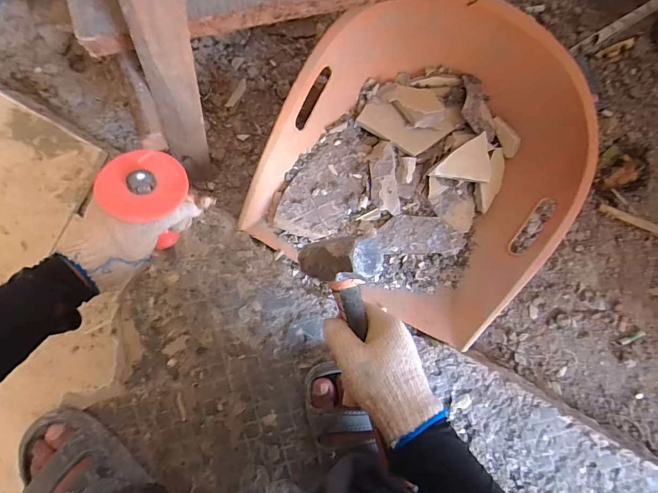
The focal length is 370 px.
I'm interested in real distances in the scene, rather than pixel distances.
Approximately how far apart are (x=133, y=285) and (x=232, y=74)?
1.211 feet

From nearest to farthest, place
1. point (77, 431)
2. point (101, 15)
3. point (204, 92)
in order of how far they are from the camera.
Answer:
point (101, 15)
point (77, 431)
point (204, 92)

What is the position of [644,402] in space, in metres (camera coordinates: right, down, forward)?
(0.541, 0.268, 0.635)

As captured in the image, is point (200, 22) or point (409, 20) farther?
point (409, 20)

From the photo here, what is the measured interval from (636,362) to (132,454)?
80.7 centimetres

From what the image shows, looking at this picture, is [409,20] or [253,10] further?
[409,20]

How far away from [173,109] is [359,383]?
1.201 ft

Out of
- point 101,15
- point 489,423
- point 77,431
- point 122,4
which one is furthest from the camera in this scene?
point 489,423

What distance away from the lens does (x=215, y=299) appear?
0.504 m

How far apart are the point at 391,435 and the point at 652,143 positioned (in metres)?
0.680

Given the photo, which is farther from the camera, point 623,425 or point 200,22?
point 623,425

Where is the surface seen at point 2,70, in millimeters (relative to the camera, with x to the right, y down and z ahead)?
(-504, -272, 572)

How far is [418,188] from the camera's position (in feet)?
1.841

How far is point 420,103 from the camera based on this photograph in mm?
555

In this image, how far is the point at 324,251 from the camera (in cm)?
35.8

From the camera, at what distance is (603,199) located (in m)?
0.641

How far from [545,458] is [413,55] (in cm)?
62.0

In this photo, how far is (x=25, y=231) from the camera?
482 millimetres

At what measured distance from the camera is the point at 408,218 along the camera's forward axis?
0.543m

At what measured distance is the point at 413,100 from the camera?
55.4 centimetres

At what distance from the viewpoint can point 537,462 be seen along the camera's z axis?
21.02 inches

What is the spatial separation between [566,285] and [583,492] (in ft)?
1.001

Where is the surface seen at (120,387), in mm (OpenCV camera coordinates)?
(-283, 192, 503)
